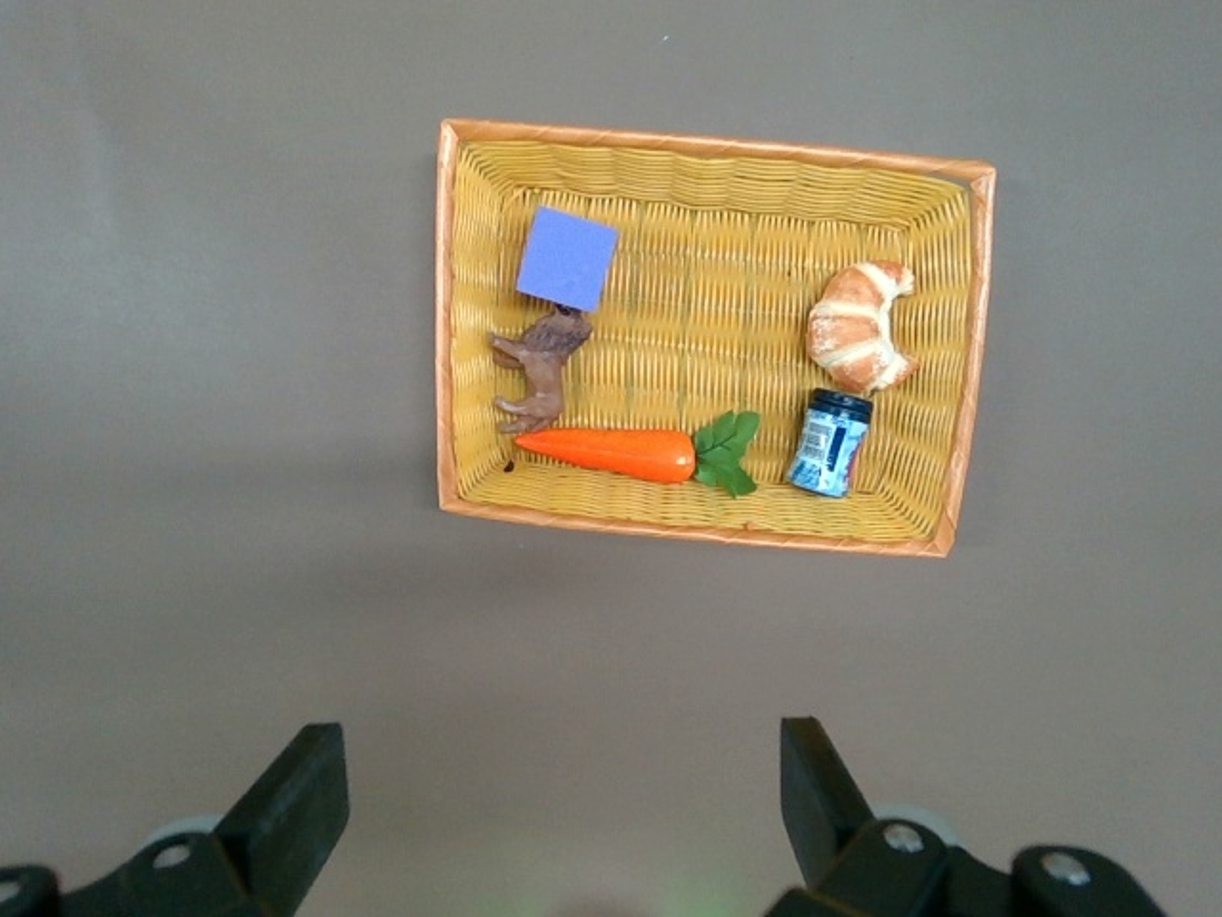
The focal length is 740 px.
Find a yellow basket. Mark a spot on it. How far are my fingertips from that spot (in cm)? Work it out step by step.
Where the fingertips would meet: at (567, 730), depth ≈ 16.4 cm
Yellow basket: at (478, 327), depth ≈ 56.9 cm
Ahead = object depth - fingertip depth = 56.9 - 16.4 = 40.5 cm
Right of the fingertips ≈ -9.5 cm
Down from the fingertips ≈ -16.3 cm
Straight-line distance = √(ahead² + right² + down²) = √(40.5² + (-9.5)² + (-16.3)²) = 44.7 cm
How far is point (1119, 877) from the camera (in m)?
0.094
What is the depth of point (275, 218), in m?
0.586
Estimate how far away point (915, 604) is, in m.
0.620
